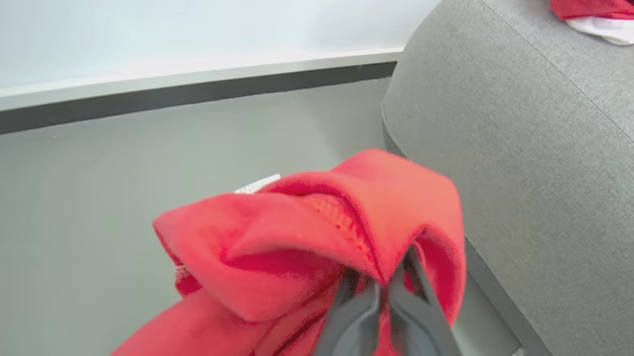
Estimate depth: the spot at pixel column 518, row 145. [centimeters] About 36.7 cm
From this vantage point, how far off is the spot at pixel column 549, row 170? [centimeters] About 34.3 cm
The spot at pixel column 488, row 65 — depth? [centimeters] About 39.3 cm
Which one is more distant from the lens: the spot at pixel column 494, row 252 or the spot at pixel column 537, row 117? The spot at pixel column 494, row 252
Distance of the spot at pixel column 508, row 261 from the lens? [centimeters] About 40.3 cm
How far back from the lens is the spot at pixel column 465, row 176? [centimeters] About 43.6 cm
